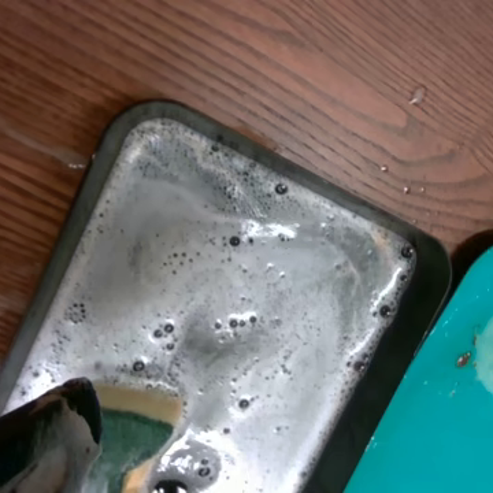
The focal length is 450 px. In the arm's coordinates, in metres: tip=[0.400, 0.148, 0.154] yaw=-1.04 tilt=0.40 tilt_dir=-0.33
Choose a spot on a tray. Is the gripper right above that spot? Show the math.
Tray: pixel (240, 295)
Going straight down, the gripper lands at: (225, 255)
Error right in the picture ≈ 0.007 m
Error up in the picture ≈ -0.023 m
Picture right, in the arm's axes = (cos(yaw), sin(yaw)) = (cos(-1.04), sin(-1.04)) = (0.506, -0.862)
Picture up, in the arm's axes = (-sin(yaw), cos(yaw)) = (0.862, 0.506)
Move = error right * picture right + error up * picture up = 0.007 * (0.506, -0.862) + (-0.023) * (0.862, 0.506) = (-0.016, -0.018) m
Goal = tip + move = (0.400, 0.148) + (-0.016, -0.018) = (0.384, 0.130) m
Length of the move = sqrt((-0.016)^2 + (-0.018)^2) = 0.024 m
Lined up (within 0.02 m)? 0.024 >= 0.02, so no
